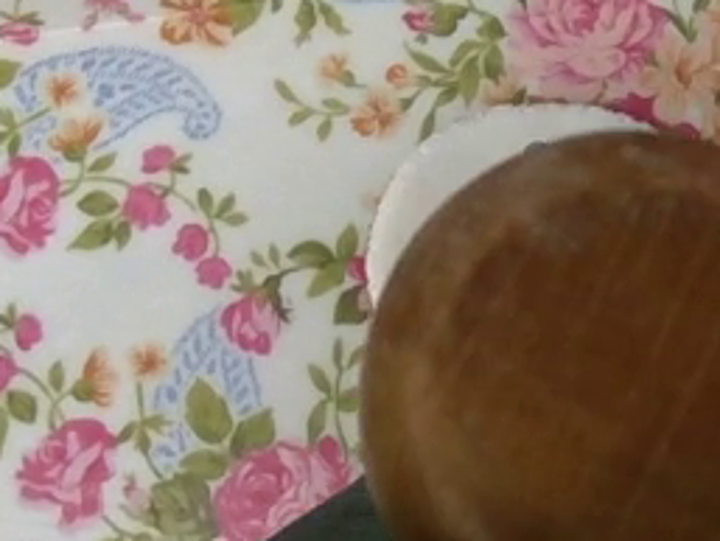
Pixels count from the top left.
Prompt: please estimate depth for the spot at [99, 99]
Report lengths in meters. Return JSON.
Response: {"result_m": 0.262}

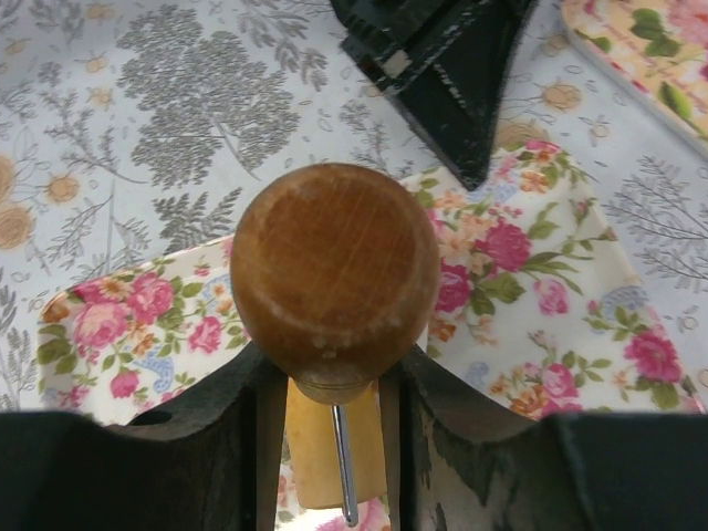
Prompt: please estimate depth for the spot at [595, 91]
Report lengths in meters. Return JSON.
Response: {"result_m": 0.276}

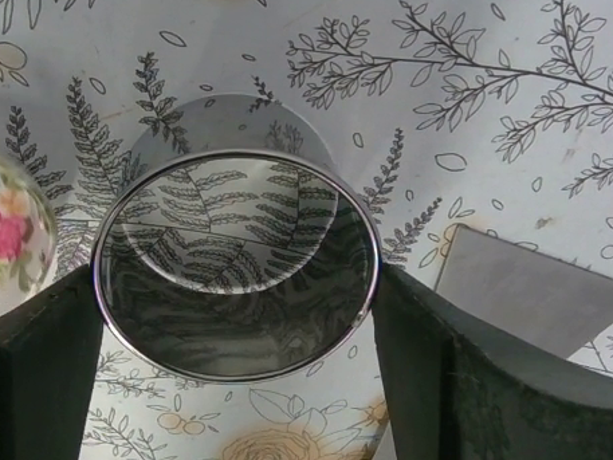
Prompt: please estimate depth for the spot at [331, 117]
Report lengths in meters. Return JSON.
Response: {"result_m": 0.159}

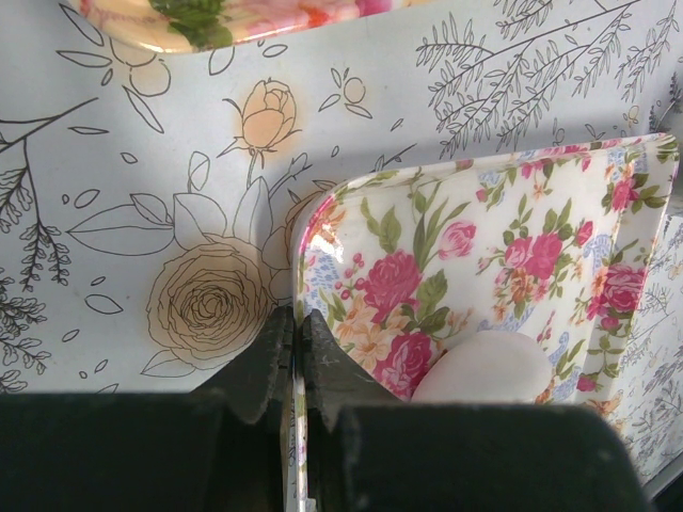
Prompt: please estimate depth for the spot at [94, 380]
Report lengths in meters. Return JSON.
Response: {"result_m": 0.120}

